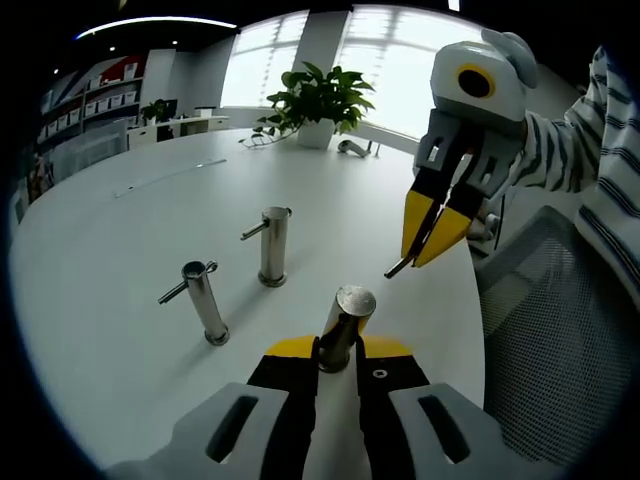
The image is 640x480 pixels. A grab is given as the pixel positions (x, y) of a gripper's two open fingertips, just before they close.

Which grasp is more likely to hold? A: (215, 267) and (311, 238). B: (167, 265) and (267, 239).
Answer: A

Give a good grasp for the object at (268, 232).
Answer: [[220, 256], [309, 237]]

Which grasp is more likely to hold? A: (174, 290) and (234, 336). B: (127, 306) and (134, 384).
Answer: A

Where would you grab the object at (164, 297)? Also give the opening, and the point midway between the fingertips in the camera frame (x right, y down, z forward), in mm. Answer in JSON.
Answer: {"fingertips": [[144, 327], [255, 291]], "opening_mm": 77, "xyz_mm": [-78, 38, 100]}

